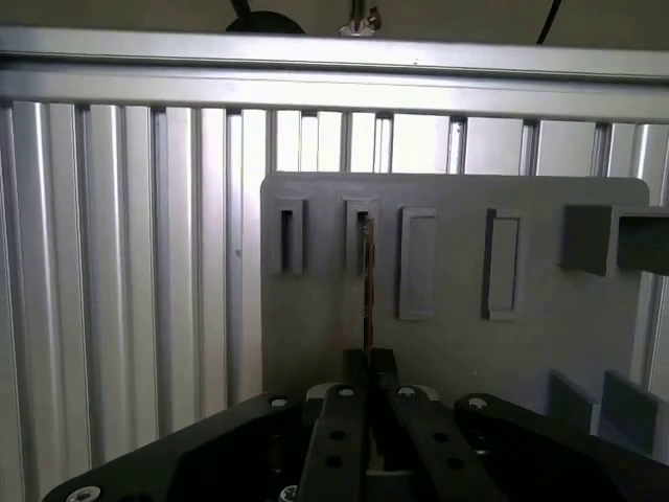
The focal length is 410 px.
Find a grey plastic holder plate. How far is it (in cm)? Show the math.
Location: (479, 313)
Endpoints: (262, 288), (636, 296)
Size in pixels = √((636 - 262)² + (296 - 288)²) = 374 px
Physical size ≈ 20.5 cm
Depth = focal length × physical size / size in pixels = 410 × 20.5 / 374 = 22.5 cm
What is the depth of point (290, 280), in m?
0.220
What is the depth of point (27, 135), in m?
0.216
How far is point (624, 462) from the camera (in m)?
0.083
